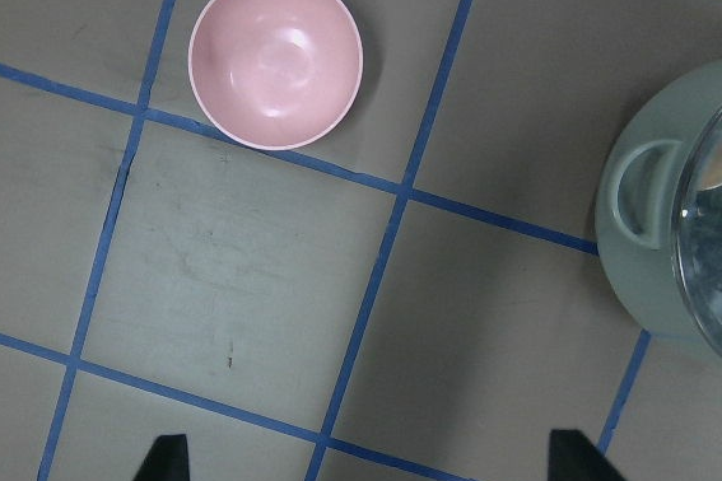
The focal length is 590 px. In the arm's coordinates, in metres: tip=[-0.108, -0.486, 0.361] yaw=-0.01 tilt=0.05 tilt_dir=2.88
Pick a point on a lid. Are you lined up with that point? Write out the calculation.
Lid: pixel (698, 214)
Where the gripper would land: (351, 261)
Gap right in the image ≈ 0.230 m
Gap up in the image ≈ 0.047 m
Image right, in the arm's axes = (cos(yaw), sin(yaw)) = (cos(-0.01), sin(-0.01)) = (1.000, -0.010)
Image up, in the arm's axes = (-sin(yaw), cos(yaw)) = (0.010, 1.000)
Move = gap right * image right + gap up * image up = 0.230 * (1.000, -0.010) + 0.047 * (0.010, 1.000) = (0.230, 0.045) m
Goal = tip + move = (-0.108, -0.486) + (0.230, 0.045) = (0.122, -0.441) m
Length of the move = sqrt(0.230^2 + 0.045^2) = 0.234 m
Lined up (within 0.02 m)? 0.234 >= 0.02, so no
